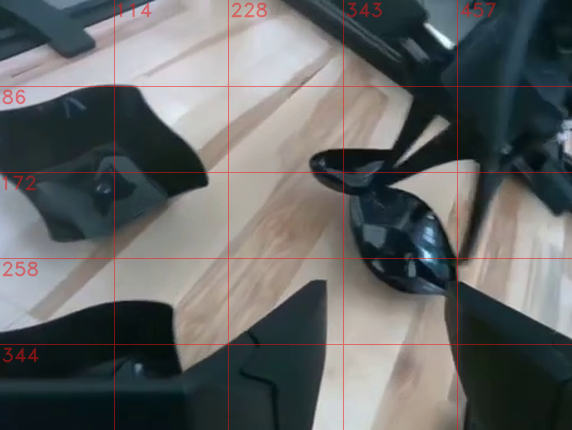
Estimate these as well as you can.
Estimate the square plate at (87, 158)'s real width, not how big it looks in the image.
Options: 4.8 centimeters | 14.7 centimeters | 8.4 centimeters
8.4 centimeters
